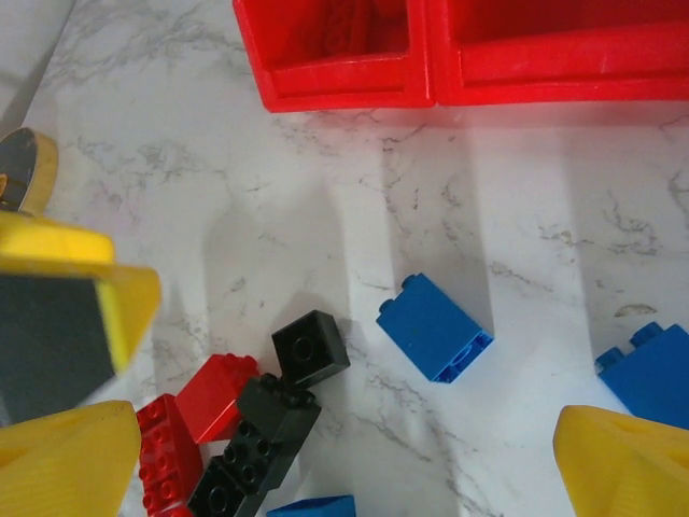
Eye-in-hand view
Prompt: Which side of the black brick at [310, 348] is the midpoint between the black brick at [310, 348] and the blue brick at [434, 326], right or left?
Options: right | left
Response: right

Prompt: Suppose the robot is aiming for the blue brick at [434, 326] but is positioned above the black brick at [310, 348] by mistake. To fix this, should it move right or left?
Options: right | left
Response: right

